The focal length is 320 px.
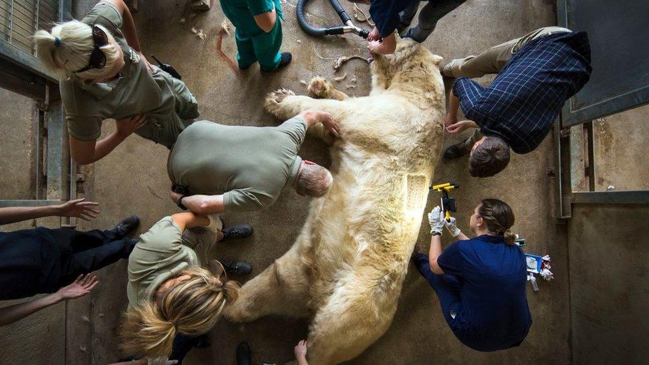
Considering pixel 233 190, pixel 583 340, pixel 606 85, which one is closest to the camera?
pixel 233 190

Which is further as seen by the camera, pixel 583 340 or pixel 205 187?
pixel 583 340

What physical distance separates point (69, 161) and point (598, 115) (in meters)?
5.30

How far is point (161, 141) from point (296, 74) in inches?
66.0

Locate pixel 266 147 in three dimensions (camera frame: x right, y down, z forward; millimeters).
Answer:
(-408, -242, 2234)

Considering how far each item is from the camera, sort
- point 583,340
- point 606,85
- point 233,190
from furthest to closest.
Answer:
point 583,340
point 606,85
point 233,190

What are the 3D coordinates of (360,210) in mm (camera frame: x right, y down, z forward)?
(313, 241, 2752)

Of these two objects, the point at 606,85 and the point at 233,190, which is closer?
the point at 233,190

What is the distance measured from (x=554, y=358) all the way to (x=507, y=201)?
188cm

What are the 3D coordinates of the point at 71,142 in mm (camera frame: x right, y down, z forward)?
(-1634, -258, 2059)

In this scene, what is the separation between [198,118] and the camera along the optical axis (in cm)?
349

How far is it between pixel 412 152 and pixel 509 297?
54.1 inches

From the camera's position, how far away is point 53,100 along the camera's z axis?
3076 millimetres

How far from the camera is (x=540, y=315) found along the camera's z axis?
3.69m

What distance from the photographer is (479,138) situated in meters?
3.26

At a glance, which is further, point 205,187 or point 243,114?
point 243,114

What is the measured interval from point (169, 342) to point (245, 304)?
1429 mm

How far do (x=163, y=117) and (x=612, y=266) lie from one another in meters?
4.33

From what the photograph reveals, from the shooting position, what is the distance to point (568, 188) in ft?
11.9

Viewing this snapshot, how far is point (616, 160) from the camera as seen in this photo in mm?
3674

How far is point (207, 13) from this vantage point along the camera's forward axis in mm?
3535

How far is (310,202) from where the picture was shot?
3383 mm

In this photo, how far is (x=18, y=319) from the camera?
2.28 meters
